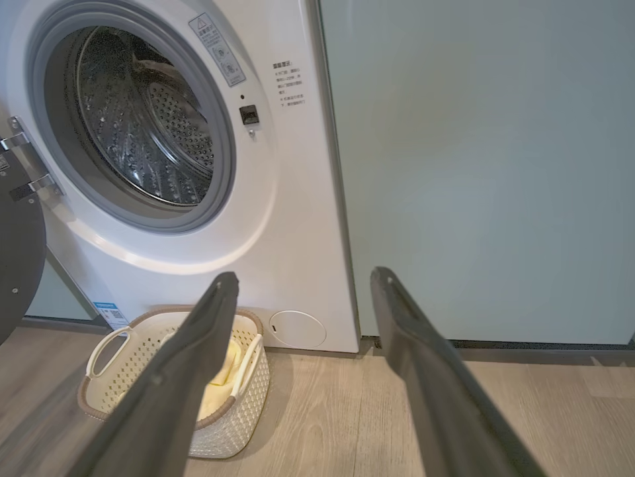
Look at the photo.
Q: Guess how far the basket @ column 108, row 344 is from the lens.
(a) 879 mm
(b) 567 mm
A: (b) 567 mm
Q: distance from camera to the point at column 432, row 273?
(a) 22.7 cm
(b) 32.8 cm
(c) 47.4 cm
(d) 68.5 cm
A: (c) 47.4 cm
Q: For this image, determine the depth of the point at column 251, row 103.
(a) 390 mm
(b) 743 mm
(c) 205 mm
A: (a) 390 mm
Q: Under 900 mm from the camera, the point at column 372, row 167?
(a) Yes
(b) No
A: (a) Yes
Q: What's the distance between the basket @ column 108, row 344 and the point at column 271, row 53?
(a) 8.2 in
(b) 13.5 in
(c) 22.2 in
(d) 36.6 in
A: (c) 22.2 in
